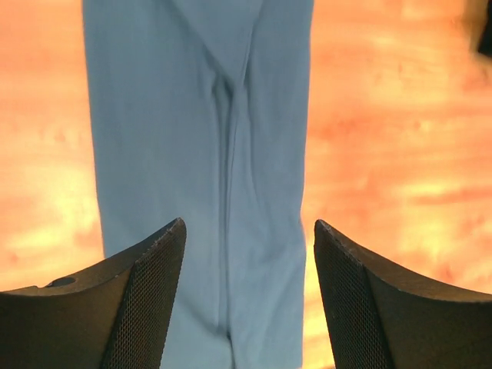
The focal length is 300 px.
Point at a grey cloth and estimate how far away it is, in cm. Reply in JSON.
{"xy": [198, 82], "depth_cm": 30.6}
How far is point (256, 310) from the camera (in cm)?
39.8
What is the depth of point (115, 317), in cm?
7.3
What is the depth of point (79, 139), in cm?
28.7
